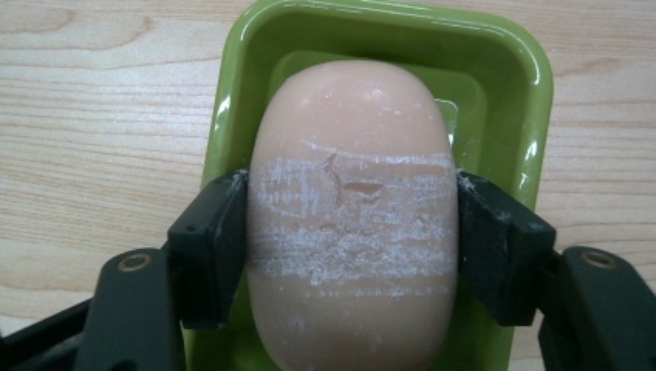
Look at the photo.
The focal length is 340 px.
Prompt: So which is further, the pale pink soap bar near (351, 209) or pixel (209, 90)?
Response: pixel (209, 90)

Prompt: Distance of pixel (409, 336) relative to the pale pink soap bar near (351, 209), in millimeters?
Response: 33 mm

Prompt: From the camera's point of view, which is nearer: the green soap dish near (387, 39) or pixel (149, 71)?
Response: the green soap dish near (387, 39)

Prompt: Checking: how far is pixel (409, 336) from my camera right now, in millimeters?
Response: 79 mm

